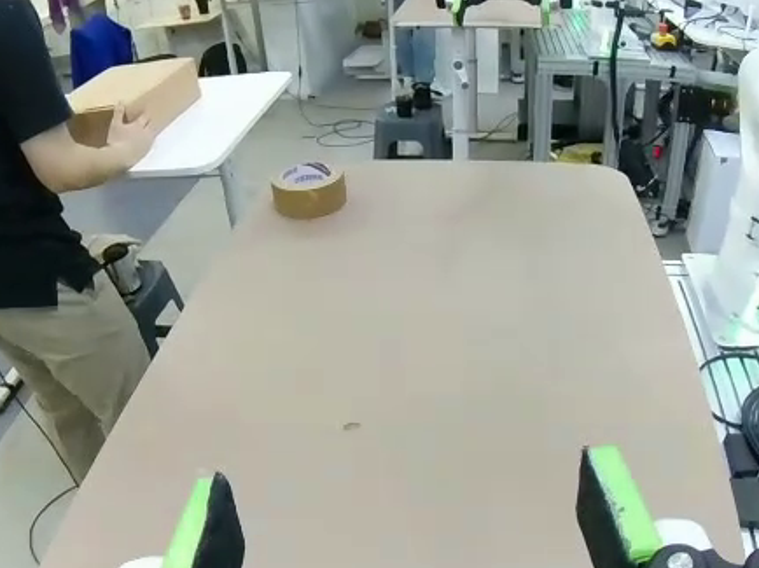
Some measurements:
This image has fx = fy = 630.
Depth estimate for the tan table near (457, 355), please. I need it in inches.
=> The depth is 26.0 in.
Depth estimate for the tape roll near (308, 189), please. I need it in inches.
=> The depth is 35.7 in.
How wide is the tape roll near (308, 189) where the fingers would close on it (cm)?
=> Close to 10.9 cm.
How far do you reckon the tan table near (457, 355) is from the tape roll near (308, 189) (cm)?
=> About 36.9 cm apart.
